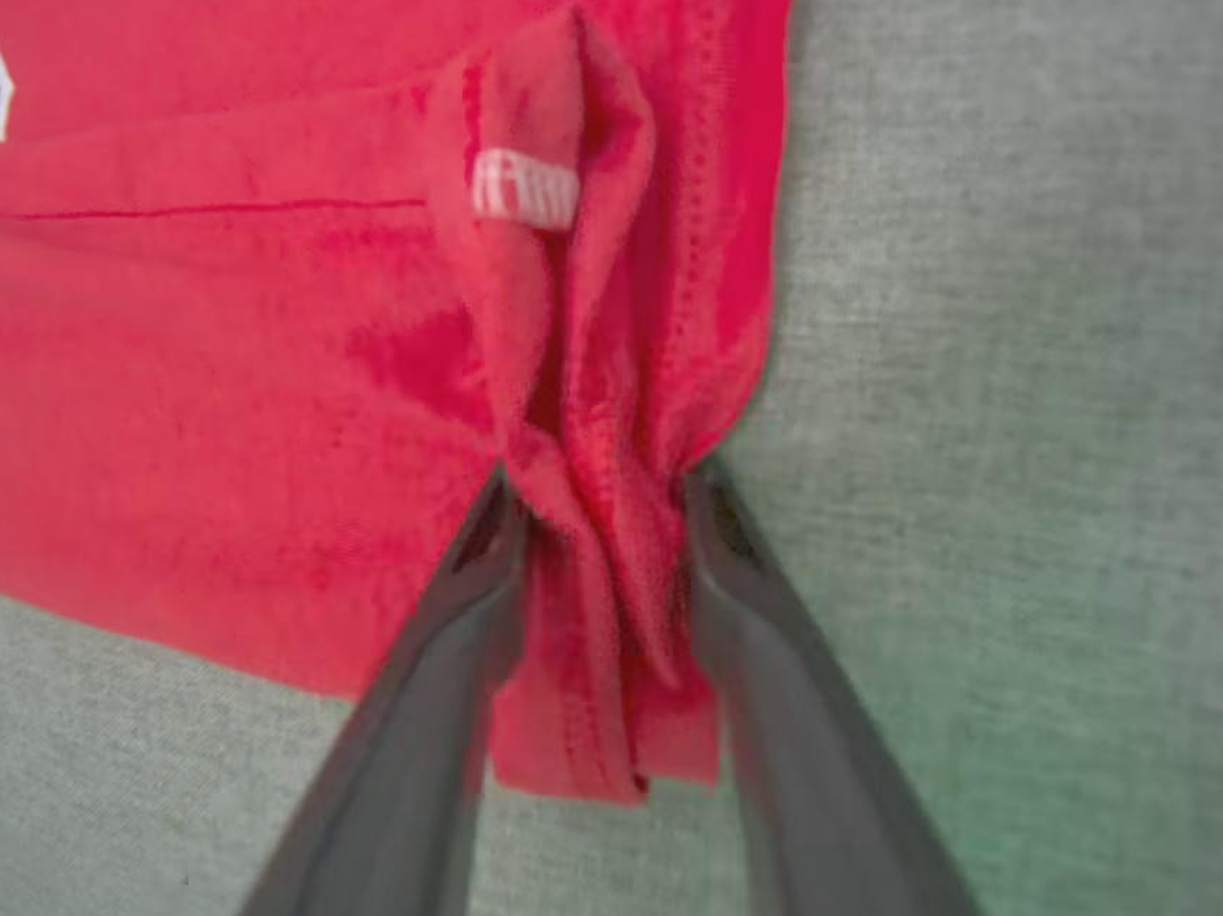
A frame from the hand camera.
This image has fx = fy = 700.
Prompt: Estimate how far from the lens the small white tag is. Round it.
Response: Its depth is about 3 inches.

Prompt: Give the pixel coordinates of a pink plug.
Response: The camera can't see the pink plug from here.

